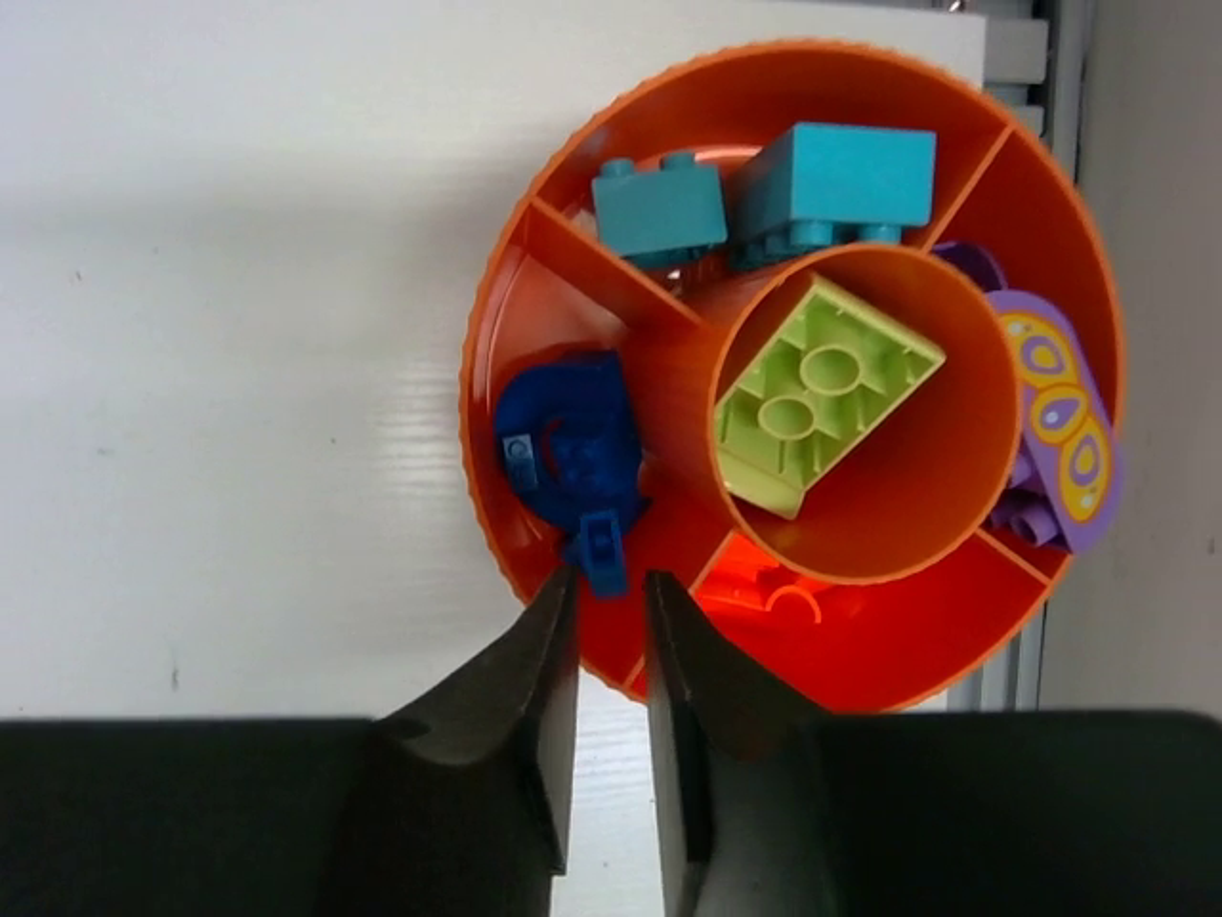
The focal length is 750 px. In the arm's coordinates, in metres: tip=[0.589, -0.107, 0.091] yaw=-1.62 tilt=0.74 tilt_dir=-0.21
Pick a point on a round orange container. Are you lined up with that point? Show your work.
Round orange container: at (875, 568)
Where the gripper would land if lowered vertically: (584, 525)
Gap right in the image: about 0.050 m
Gap up in the image: about 0.002 m
Image right, in the arm's axes = (cos(yaw), sin(yaw)) = (cos(-1.62), sin(-1.62)) = (-0.049, -0.999)
Image up, in the arm's axes = (-sin(yaw), cos(yaw)) = (0.999, -0.049)
Move = gap right * image right + gap up * image up = 0.050 * (-0.049, -0.999) + 0.002 * (0.999, -0.049) = (0.000, -0.050) m
New position = tip + move = (0.589, -0.107) + (0.000, -0.050) = (0.589, -0.157) m
Length of the move = sqrt(0.000^2 + (-0.050)^2) = 0.050 m
Lined up (within 0.02 m)? 0.050 >= 0.02, so no
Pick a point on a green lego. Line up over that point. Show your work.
Green lego: at (837, 367)
Where the gripper would land if lowered vertically: (584, 525)
Gap right in the image: about 0.050 m
Gap up in the image: about 0.042 m
Image right, in the arm's axes = (cos(yaw), sin(yaw)) = (cos(-1.62), sin(-1.62)) = (-0.049, -0.999)
Image up, in the arm's axes = (-sin(yaw), cos(yaw)) = (0.999, -0.049)
Move = gap right * image right + gap up * image up = 0.050 * (-0.049, -0.999) + 0.042 * (0.999, -0.049) = (0.040, -0.052) m
New position = tip + move = (0.589, -0.107) + (0.040, -0.052) = (0.629, -0.159) m
Length of the move = sqrt(0.040^2 + (-0.052)^2) = 0.066 m
Lined up before moving (within 0.02 m)? 0.066 >= 0.02, so no
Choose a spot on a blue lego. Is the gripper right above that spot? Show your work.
Blue lego: at (659, 218)
Where the gripper would land if lowered vertically: (584, 525)
Gap right in the image: about 0.018 m
Gap up in the image: about 0.077 m
Image right, in the arm's axes = (cos(yaw), sin(yaw)) = (cos(-1.62), sin(-1.62)) = (-0.049, -0.999)
Image up, in the arm's axes = (-sin(yaw), cos(yaw)) = (0.999, -0.049)
Move = gap right * image right + gap up * image up = 0.018 * (-0.049, -0.999) + 0.077 * (0.999, -0.049) = (0.076, -0.022) m
New position = tip + move = (0.589, -0.107) + (0.076, -0.022) = (0.665, -0.129) m
Length of the move = sqrt(0.076^2 + (-0.022)^2) = 0.079 m
Lined up (within 0.02 m)? 0.079 >= 0.02, so no
